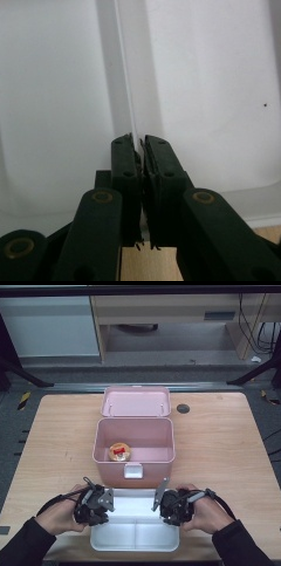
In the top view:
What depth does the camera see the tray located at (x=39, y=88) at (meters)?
About 0.165m

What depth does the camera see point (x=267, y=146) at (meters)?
About 0.178m

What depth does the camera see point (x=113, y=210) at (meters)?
About 0.066m

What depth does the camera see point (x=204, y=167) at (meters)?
About 0.174m

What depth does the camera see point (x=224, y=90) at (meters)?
About 0.178m

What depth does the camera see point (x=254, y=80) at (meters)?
About 0.180m

